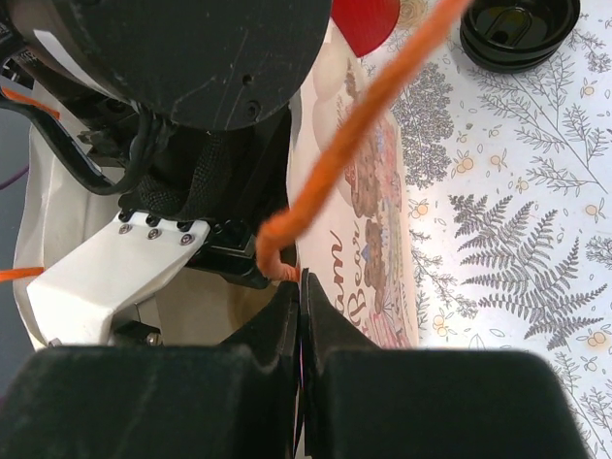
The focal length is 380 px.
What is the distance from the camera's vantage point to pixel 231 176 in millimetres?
164

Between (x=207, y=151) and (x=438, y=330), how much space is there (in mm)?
283

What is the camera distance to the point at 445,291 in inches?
13.86

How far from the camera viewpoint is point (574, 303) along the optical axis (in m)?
0.318

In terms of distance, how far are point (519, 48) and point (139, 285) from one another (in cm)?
33.6

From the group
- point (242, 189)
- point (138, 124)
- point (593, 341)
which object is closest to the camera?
point (138, 124)

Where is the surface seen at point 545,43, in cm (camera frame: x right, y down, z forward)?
(19.3, -15.0, 30.6)

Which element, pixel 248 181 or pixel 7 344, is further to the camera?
pixel 7 344

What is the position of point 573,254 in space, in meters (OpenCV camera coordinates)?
(0.229, 0.022, 0.323)

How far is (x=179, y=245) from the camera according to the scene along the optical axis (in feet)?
0.505

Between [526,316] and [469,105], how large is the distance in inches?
7.98

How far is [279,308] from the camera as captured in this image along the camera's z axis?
0.105 m

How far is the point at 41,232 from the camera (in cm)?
18.2

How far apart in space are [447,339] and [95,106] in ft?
1.076

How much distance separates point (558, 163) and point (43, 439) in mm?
400

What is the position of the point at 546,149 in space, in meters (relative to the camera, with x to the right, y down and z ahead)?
(0.217, -0.072, 0.342)

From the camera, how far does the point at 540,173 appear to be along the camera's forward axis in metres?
0.340

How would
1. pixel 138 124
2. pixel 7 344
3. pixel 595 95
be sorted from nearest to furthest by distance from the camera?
pixel 138 124 → pixel 595 95 → pixel 7 344

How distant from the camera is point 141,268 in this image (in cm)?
14.5

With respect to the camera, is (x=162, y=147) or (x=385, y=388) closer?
(x=385, y=388)

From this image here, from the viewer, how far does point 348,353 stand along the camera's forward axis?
0.112 ft

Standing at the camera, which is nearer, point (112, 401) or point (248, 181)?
point (112, 401)

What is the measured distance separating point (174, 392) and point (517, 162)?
1.259ft
